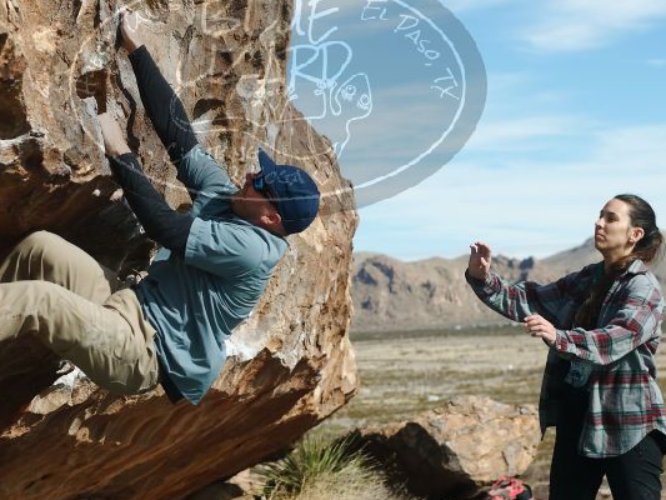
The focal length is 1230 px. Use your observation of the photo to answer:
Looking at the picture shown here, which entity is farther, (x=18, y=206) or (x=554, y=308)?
(x=554, y=308)

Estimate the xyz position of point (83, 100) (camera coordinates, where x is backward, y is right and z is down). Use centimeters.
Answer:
(-652, -134, -80)

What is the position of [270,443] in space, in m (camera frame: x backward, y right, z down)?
(-11.28, -0.57, 1.77)

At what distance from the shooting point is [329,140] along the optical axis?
8174 millimetres

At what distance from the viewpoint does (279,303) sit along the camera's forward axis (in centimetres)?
918

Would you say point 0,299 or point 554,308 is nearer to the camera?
point 0,299

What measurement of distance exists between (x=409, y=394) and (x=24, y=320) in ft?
120

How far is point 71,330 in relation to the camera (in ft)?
18.6

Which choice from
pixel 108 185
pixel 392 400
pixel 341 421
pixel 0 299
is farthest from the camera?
pixel 392 400

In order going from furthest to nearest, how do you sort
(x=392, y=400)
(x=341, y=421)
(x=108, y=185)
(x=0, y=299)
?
(x=392, y=400)
(x=341, y=421)
(x=108, y=185)
(x=0, y=299)

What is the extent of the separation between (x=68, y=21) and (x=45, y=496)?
379 centimetres

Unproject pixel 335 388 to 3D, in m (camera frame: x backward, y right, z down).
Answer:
(-11.22, 0.02, 1.26)

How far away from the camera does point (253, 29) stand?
9.01 meters

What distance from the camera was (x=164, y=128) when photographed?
22.1 feet

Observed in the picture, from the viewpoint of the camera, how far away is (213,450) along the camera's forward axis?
33.7 ft

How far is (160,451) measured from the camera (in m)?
9.27

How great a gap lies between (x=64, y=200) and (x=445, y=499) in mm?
8201

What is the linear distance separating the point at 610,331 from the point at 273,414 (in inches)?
159

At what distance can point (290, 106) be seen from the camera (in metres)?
9.44

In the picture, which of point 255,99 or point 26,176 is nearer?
point 26,176

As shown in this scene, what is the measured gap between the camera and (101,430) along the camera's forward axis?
8.26m

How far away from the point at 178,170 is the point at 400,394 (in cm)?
3546

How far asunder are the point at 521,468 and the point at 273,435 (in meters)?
3.84
